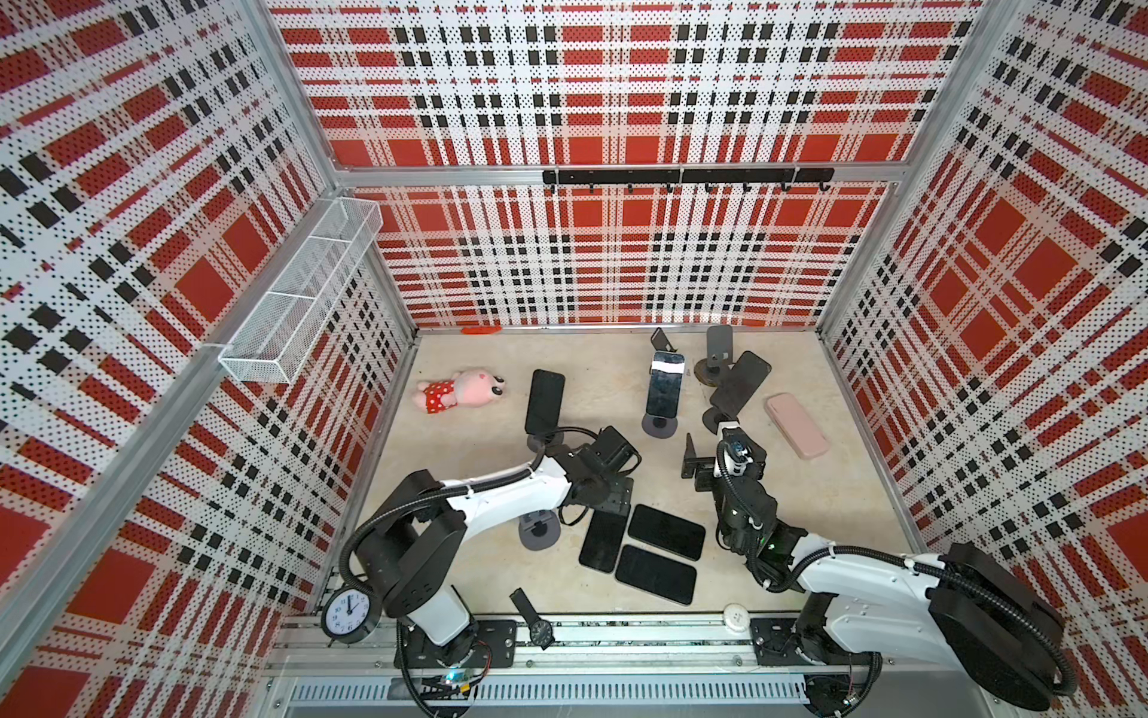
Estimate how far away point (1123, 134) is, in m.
0.557
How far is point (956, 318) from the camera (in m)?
0.815
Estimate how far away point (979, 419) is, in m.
0.770
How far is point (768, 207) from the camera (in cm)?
100.2
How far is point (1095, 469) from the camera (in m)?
0.591
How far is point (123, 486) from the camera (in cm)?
49.4
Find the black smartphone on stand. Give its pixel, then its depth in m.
(671, 578), 0.819 m
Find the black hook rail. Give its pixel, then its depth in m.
(707, 176), 0.895 m
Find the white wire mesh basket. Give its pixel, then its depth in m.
(272, 344), 0.693 m
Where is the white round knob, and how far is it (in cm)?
(736, 617), 76.6 cm
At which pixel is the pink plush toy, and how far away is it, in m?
(470, 387), 1.001 m
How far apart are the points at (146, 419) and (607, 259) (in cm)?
88.9
